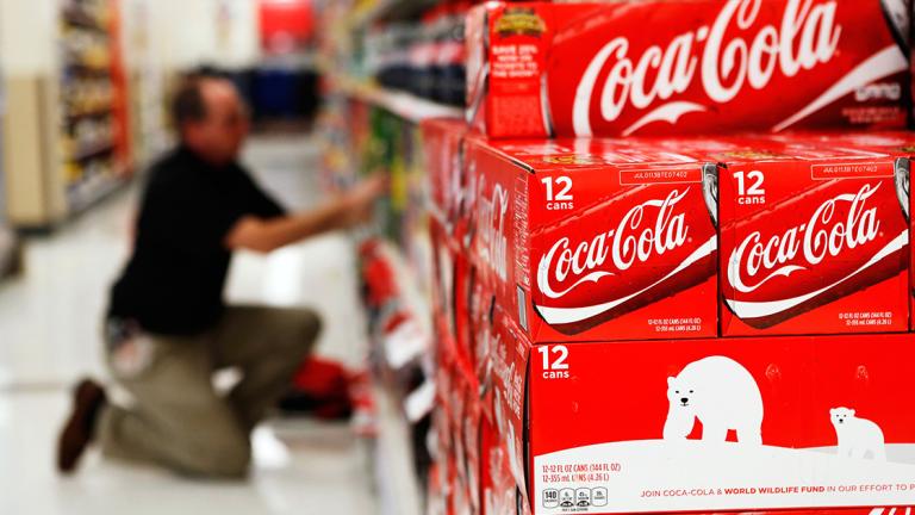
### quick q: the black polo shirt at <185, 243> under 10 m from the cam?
Yes

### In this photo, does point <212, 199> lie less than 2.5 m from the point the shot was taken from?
No

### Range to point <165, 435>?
5.02 m

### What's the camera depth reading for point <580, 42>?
2.96 m

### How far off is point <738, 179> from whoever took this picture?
2.64 m

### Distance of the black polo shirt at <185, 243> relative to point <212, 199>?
0.14 m

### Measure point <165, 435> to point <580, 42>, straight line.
2.46 m

